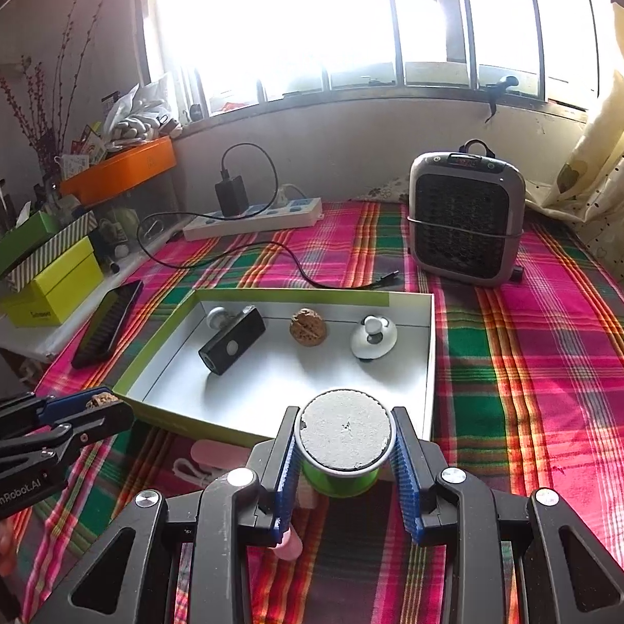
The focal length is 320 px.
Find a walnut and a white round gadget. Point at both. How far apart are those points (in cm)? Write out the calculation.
Walnut: at (306, 328), depth ≈ 25.7 cm
White round gadget: at (372, 338), depth ≈ 24.2 cm
Difference in the image plane ≈ 5.2 cm
Depth difference = 25.7 − 24.2 = 1.5 cm
Distance = √(difference in the image plane² + depth difference²) = √(5.2² + 1.5²) = 5.4 cm
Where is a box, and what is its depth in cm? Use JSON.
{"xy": [169, 387], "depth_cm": 25.1}
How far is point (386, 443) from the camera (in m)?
0.10
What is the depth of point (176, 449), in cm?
20.5
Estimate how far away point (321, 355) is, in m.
0.26
